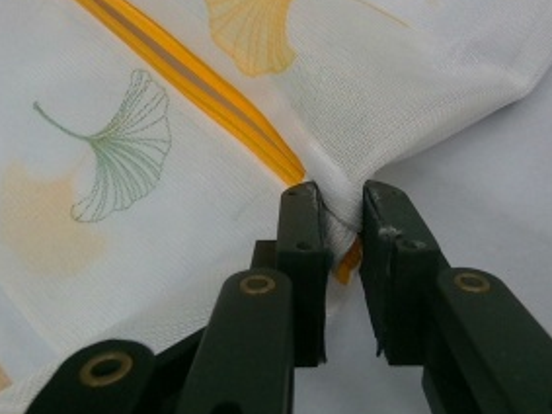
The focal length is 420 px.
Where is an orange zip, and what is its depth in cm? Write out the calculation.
Pixel: (211, 92)
Edges: (167, 79), (191, 51)
Span in pixels = sqrt((191 - 167)^2 + (79 - 51)^2) = 37 px
Actual span ≈ 1.4 cm
Depth = focal length * actual span / span in pixels = 420 * 1.4 / 37 = 15.9 cm
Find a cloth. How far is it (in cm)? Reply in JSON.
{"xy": [104, 198], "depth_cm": 15.6}
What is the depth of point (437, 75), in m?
0.119
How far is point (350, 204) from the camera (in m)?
0.103
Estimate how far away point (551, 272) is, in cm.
11.0
